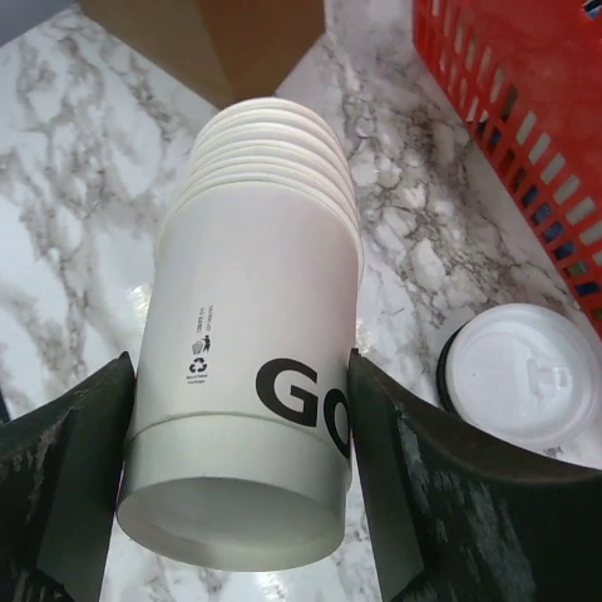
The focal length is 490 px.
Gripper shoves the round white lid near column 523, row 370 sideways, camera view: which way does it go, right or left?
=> right
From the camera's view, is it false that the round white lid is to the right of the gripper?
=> no
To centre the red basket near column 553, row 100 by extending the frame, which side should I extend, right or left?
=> right
